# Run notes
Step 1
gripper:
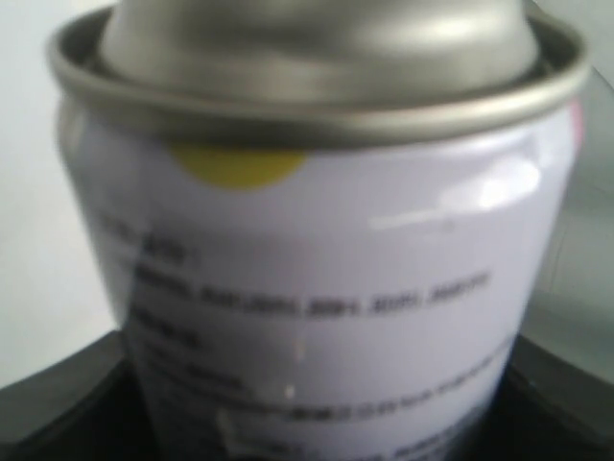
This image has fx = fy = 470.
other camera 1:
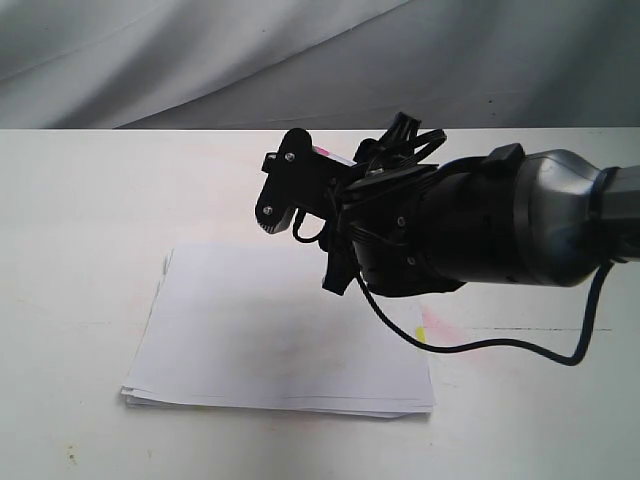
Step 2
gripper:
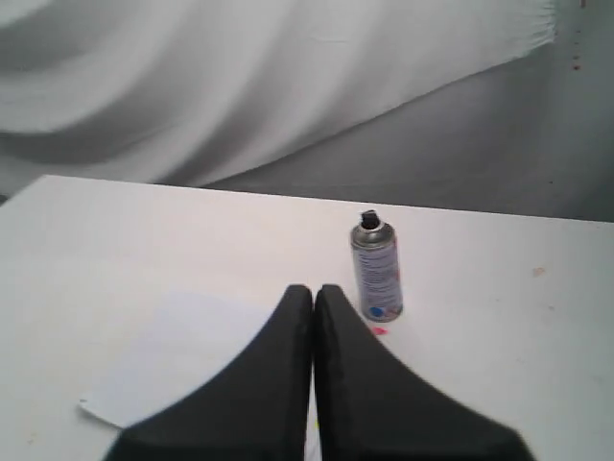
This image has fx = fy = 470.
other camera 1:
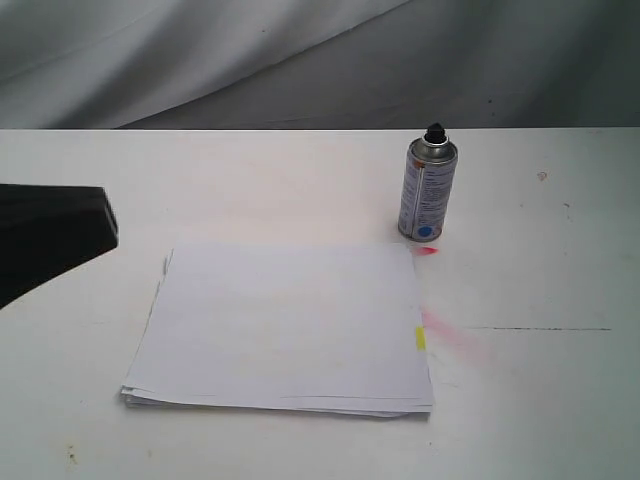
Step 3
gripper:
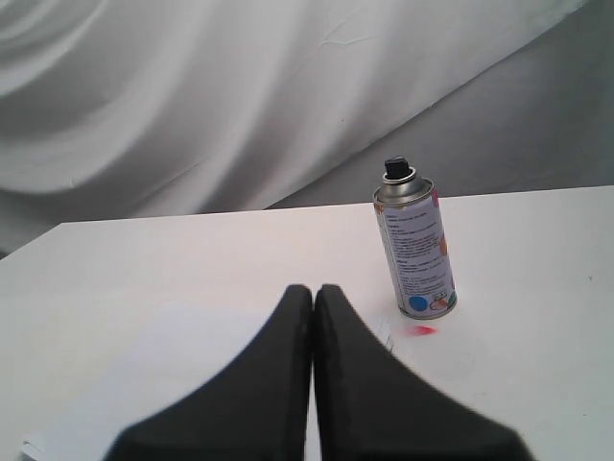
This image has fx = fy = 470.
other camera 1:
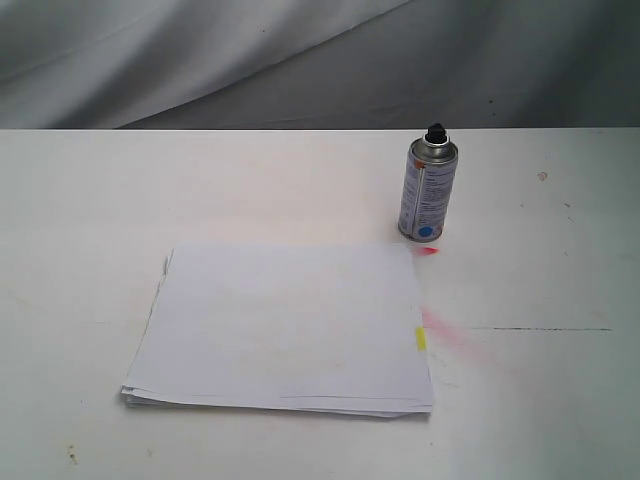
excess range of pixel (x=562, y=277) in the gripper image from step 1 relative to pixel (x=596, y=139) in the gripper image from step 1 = 0.13 m.
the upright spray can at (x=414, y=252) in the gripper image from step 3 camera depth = 0.45 m.
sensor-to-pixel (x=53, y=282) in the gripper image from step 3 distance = 0.82 m.
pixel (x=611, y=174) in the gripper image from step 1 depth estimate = 0.65 m.
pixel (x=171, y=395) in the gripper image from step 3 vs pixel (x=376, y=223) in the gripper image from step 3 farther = Pixel (x=376, y=223) in the gripper image from step 3.
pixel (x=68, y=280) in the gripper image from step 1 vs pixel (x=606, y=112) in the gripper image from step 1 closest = Pixel (x=68, y=280) in the gripper image from step 1.
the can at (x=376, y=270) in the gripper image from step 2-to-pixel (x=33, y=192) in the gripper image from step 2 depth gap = 0.55 m.
